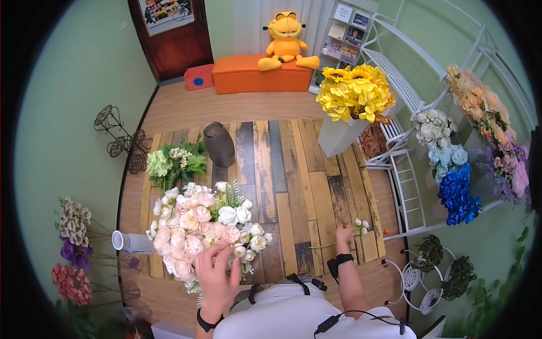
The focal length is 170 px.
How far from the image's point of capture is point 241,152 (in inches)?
32.58

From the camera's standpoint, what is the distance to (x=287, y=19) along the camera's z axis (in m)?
1.277

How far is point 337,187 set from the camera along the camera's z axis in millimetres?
783

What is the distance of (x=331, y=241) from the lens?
67.5cm

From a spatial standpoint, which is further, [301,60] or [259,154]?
[301,60]

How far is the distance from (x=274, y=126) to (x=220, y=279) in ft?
2.576

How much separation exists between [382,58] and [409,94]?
1.639 feet

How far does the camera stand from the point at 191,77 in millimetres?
1823

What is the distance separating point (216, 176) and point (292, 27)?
1.668 m

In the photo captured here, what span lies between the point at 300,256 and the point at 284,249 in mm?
72

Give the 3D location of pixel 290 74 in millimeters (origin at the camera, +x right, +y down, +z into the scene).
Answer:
(136, -1059, 1720)

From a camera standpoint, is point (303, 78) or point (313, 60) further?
point (303, 78)

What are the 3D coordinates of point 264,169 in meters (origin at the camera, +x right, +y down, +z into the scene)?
(-0.065, -0.002, 0.802)

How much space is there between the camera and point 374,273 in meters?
1.108

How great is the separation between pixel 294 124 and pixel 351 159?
0.360 metres

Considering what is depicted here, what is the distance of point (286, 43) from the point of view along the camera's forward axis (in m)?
1.515

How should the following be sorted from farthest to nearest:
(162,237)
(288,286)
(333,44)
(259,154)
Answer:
(333,44)
(259,154)
(288,286)
(162,237)

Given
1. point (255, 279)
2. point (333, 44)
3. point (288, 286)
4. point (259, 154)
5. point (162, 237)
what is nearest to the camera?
point (162, 237)

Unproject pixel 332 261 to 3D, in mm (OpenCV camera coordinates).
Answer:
(182, 305, 497)

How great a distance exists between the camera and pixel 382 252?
646 mm

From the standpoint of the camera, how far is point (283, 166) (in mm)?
815

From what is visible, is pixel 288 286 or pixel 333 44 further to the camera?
pixel 333 44

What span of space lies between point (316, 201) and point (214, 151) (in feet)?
1.593
